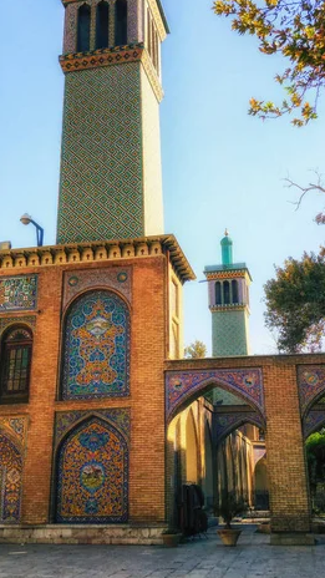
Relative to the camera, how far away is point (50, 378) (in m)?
15.0

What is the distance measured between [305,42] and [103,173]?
10860 mm

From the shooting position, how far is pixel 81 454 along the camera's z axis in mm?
14496

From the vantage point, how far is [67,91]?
59.8 feet

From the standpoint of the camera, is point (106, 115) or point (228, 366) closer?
point (228, 366)

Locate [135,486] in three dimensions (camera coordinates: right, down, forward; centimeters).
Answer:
(-60, 433, 1383)

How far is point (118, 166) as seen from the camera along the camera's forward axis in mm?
16965

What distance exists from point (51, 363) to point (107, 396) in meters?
1.65

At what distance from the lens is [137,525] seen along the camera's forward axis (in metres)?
13.6

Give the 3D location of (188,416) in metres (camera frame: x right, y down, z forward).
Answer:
(0.76, 3.70, 18.17)

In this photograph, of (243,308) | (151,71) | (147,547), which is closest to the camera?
(147,547)

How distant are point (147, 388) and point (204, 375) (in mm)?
1379

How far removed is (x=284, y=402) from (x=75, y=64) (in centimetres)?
1153

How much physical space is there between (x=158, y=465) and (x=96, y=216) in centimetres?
663

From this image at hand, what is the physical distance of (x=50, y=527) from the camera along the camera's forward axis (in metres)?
14.0

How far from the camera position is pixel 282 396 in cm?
1424

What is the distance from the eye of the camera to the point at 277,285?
26921 millimetres

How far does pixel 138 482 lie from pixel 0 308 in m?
5.66

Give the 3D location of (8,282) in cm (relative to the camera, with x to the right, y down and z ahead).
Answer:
(-401, -18, 1615)

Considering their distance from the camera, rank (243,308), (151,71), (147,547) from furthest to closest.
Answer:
(243,308)
(151,71)
(147,547)

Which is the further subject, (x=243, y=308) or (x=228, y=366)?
(x=243, y=308)

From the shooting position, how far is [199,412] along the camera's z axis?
63.2ft

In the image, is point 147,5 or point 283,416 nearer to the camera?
point 283,416
